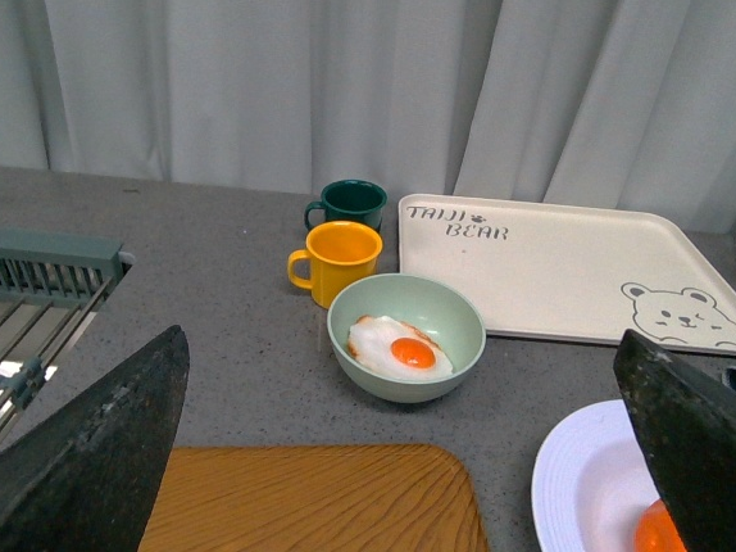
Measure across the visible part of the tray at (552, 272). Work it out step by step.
True span ≈ 38.7 cm
Edges: (401, 258), (730, 288)
Apparent span = √((730 − 401)² + (288 − 258)²) = 330 px
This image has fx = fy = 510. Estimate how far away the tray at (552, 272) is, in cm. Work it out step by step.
Depth = focal length × true span / apparent span = 510 × 38.7 / 330 = 59.8 cm
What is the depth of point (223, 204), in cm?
71.9
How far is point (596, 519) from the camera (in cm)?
35.5
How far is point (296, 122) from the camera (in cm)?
69.0
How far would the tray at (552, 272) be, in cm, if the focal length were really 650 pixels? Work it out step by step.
Depth = focal length × true span / apparent span = 650 × 38.7 / 330 = 76.2 cm
